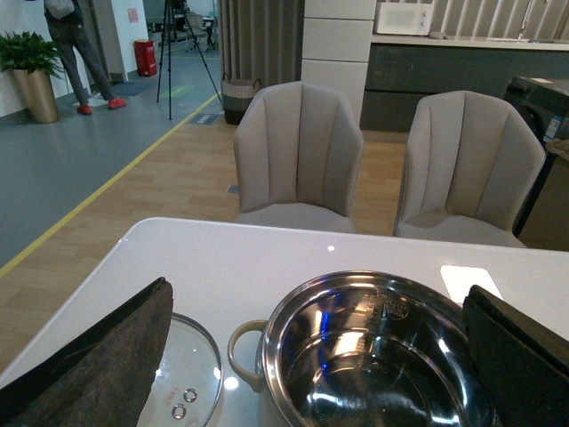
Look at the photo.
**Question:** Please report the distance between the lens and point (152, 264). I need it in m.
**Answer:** 0.686

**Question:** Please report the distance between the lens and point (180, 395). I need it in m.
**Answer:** 0.449

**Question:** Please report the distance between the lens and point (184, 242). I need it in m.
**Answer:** 0.752

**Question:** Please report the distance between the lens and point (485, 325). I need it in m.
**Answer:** 0.089

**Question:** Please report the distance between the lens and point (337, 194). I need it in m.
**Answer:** 1.383

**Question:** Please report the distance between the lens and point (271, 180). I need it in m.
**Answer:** 1.451

